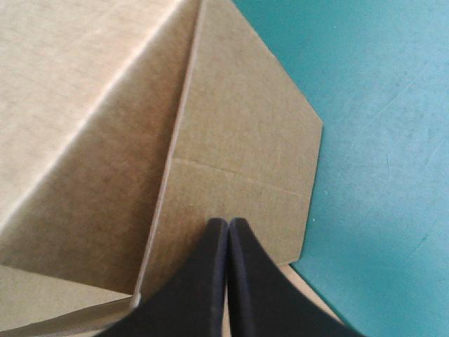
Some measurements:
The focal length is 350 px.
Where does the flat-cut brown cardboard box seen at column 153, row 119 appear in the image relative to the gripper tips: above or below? In the image, the flat-cut brown cardboard box seen at column 153, row 119 is above the gripper tips.
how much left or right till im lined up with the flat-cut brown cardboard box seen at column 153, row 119 Roughly 0.021 m to the left.
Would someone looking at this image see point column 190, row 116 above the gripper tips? Yes.
